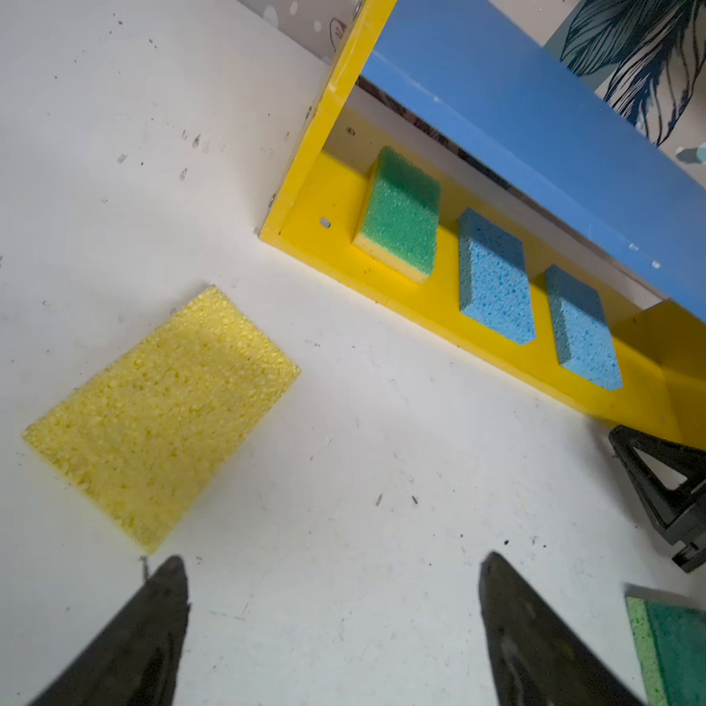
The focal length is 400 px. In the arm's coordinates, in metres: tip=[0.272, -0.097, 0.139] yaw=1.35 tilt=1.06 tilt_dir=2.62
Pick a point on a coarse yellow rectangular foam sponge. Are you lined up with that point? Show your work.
Coarse yellow rectangular foam sponge: at (161, 415)
Going straight down, the gripper lands at: (205, 582)
Gap right in the picture ≈ -0.035 m
Gap up in the picture ≈ 0.069 m
Picture right, in the arm's axes = (cos(yaw), sin(yaw)) = (cos(1.35), sin(1.35)) = (0.219, 0.976)
Picture up, in the arm's axes = (-sin(yaw), cos(yaw)) = (-0.976, 0.219)
Move = gap right · picture right + gap up · picture up = -0.035 · (0.219, 0.976) + 0.069 · (-0.976, 0.219) = (-0.075, -0.019) m
New position = tip + move = (0.272, -0.097) + (-0.075, -0.019) = (0.197, -0.116) m
Length of the move = √((-0.075)² + (-0.019)²) = 0.077 m
Lined up (within 0.02 m)? 0.077 ≥ 0.02, so no
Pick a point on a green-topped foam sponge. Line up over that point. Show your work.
Green-topped foam sponge: at (399, 214)
Going straight down, the gripper lands at: (205, 582)
Gap right in the picture ≈ 0.117 m
Gap up in the picture ≈ 0.254 m
Picture right, in the arm's axes = (cos(yaw), sin(yaw)) = (cos(1.35), sin(1.35)) = (0.219, 0.976)
Picture up, in the arm's axes = (-sin(yaw), cos(yaw)) = (-0.976, 0.219)
Move = gap right · picture right + gap up · picture up = 0.117 · (0.219, 0.976) + 0.254 · (-0.976, 0.219) = (-0.222, 0.170) m
New position = tip + move = (0.272, -0.097) + (-0.222, 0.170) = (0.050, 0.073) m
Length of the move = √((-0.222)² + 0.170²) = 0.280 m
Lined up already (within 0.02 m)? 0.280 ≥ 0.02, so no
